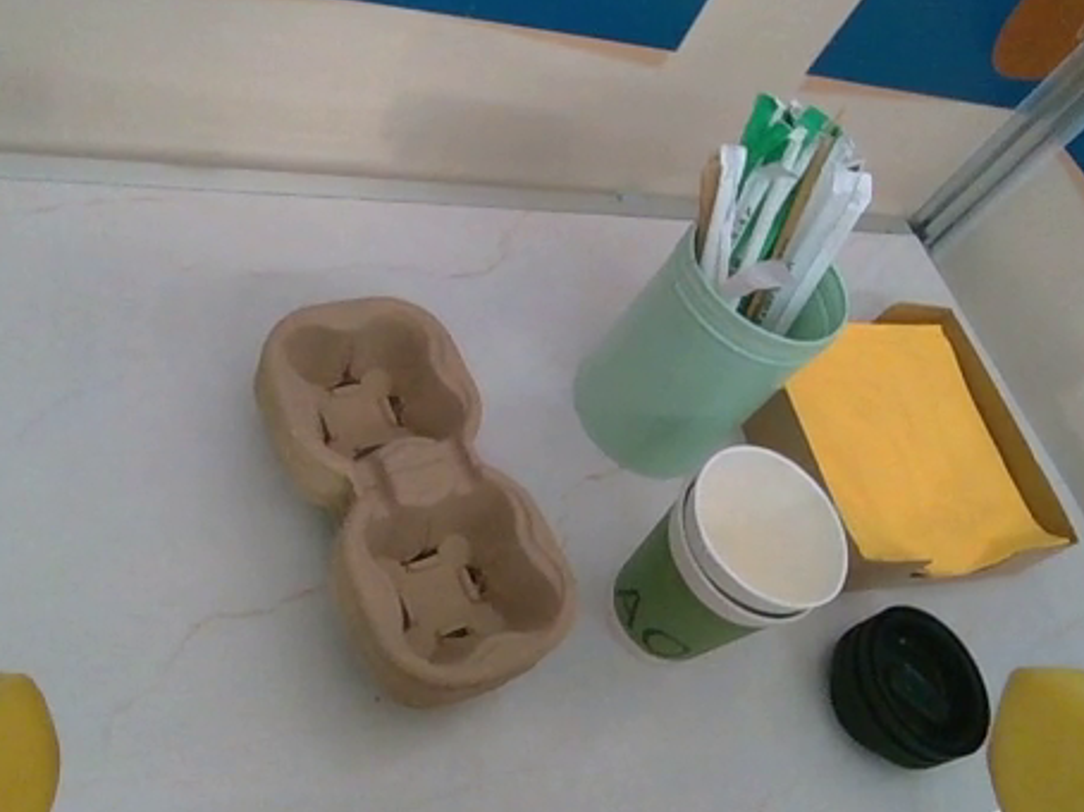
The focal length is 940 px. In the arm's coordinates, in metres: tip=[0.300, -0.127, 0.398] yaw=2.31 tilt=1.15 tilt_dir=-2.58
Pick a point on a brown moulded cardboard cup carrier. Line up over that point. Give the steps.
Brown moulded cardboard cup carrier: at (416, 497)
Going straight down, the gripper lands: below the picture
Offset right in the picture: about 0.067 m
Offset up in the picture: about 0.206 m
Picture right, in the arm's axes = (cos(yaw), sin(yaw)) = (cos(2.31), sin(2.31)) = (-0.674, 0.739)
Picture up, in the arm's axes = (-sin(yaw), cos(yaw)) = (-0.739, -0.674)
Move = offset right * picture right + offset up * picture up = 0.067 * (-0.674, 0.739) + 0.206 * (-0.739, -0.674) = (-0.197, -0.089) m
Goal = tip + move = (0.300, -0.127) + (-0.197, -0.089) = (0.103, -0.216) m
Distance to move = sqrt((-0.197)^2 + (-0.089)^2) = 0.216 m
Lined up to begin with (within 0.02 m)? 0.216 >= 0.02, so no
